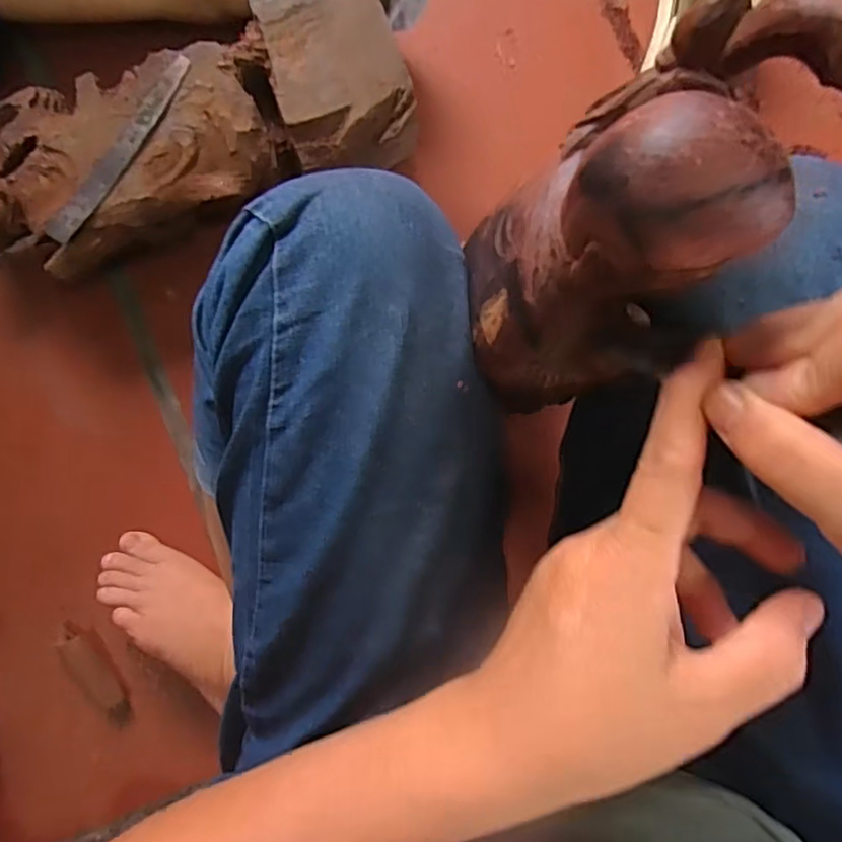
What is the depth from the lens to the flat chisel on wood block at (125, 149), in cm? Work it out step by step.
Opposite edges: (190, 62), (52, 242)
Physical size across the view ≈ 17.8 cm
Size in pixels = √((190 − 52)² + (242 − 62)²) = 227 px
Focal length ≈ 650 px
Distance from the camera = focal length × physical size ÷ size in pixels = 650 × 17.8 ÷ 227 = 51.0 cm
